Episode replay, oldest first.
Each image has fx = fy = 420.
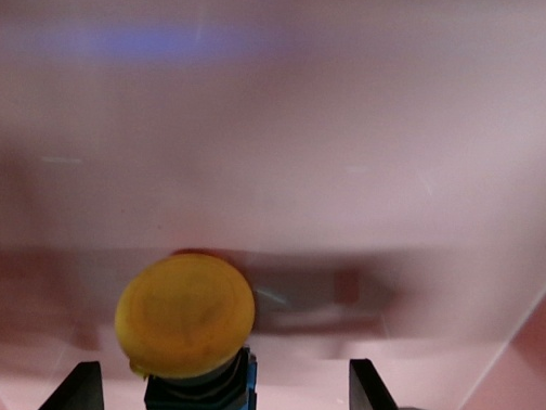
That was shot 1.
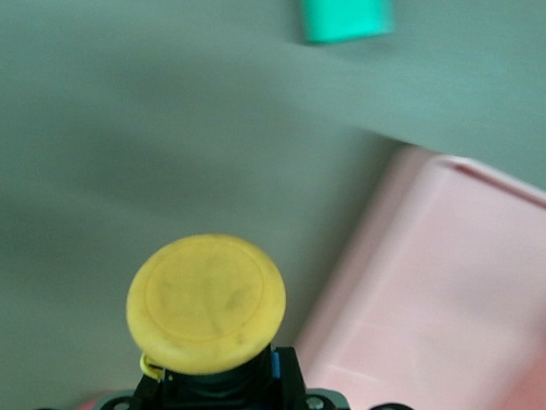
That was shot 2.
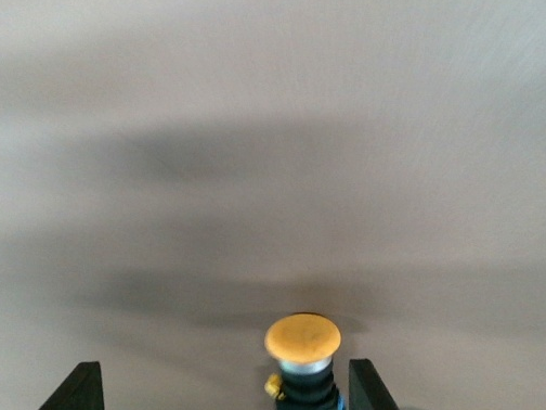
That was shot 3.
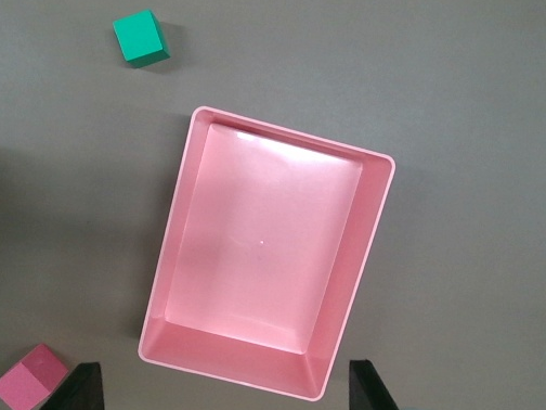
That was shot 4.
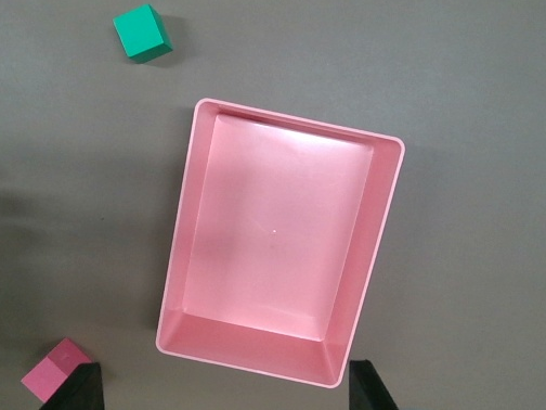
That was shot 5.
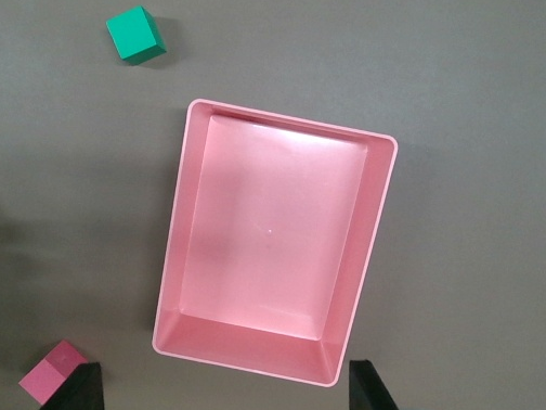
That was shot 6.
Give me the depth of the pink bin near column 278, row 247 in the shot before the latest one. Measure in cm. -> 60.1
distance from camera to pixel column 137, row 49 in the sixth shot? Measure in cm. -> 51.0
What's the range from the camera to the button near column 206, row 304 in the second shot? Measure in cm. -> 10.3
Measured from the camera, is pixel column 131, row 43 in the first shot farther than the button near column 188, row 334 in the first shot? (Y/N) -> N
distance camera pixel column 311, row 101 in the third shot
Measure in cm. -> 21.3
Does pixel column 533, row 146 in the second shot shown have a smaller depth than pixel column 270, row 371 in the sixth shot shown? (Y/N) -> Y
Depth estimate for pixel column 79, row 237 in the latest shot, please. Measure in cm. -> 60.2
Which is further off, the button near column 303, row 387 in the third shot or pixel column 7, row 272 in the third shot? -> pixel column 7, row 272 in the third shot
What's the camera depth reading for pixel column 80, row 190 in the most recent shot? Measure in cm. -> 59.0
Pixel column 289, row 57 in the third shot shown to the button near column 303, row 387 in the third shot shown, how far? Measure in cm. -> 17.1
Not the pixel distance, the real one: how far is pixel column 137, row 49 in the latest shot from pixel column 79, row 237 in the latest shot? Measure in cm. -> 28.3
